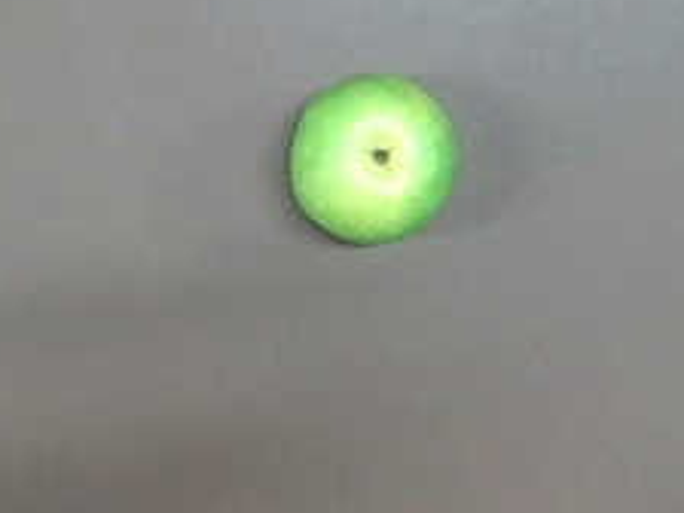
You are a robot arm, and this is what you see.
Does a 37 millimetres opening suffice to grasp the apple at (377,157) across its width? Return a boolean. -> false
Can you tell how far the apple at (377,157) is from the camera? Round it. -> 21 inches
